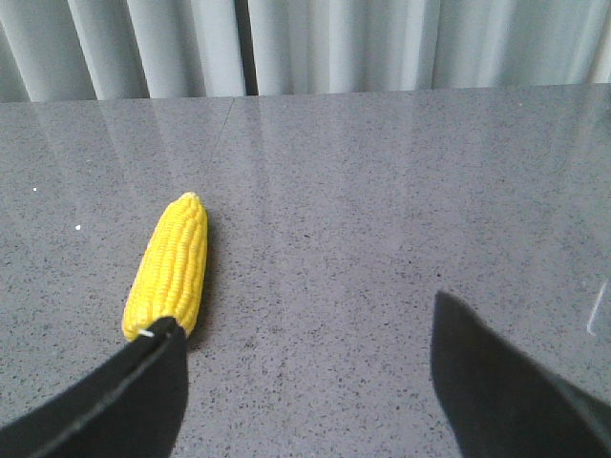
Does reaching the corn mean moving the hand left or right? Answer: Left
the depth at the corn, in cm? Answer: 34 centimeters
